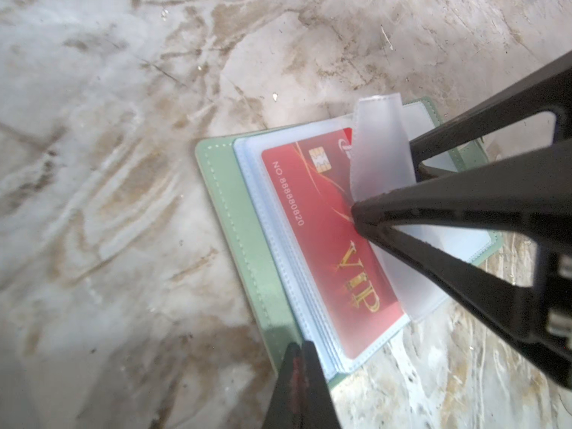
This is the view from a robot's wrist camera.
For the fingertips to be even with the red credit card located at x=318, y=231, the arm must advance 1.2 inches.
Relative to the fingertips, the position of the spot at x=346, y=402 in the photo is lower.
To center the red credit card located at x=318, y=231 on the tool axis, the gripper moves 0.4 inches to the right and 1.3 inches up.
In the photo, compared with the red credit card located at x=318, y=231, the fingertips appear lower.
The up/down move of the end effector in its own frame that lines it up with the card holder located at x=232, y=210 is 1.7 inches up.
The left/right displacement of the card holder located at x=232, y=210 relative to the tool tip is 1.0 inches to the left.
